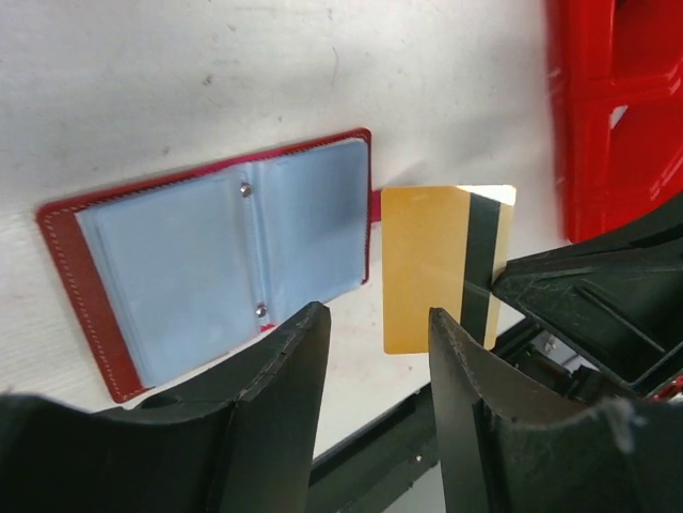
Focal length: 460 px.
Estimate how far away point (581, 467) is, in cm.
3.7
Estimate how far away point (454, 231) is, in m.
0.192
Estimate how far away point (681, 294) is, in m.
0.200
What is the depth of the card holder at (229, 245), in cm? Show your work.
Actual size ≈ 15.2 cm
Edge pixels: (75, 306), (367, 234)
Size in pixels = sqrt((367 - 75)^2 + (306 - 234)^2) = 301 px
Distance from the camera = focal length * actual size / size in pixels = 460 * 15.2 / 301 = 23.2 cm
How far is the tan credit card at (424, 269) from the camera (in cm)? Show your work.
Actual size ≈ 5.1 cm
Edge pixels: (383, 270), (501, 268)
Size in pixels = sqrt((501 - 383)^2 + (270 - 268)^2) = 118 px
Distance from the camera = focal length * actual size / size in pixels = 460 * 5.1 / 118 = 19.9 cm
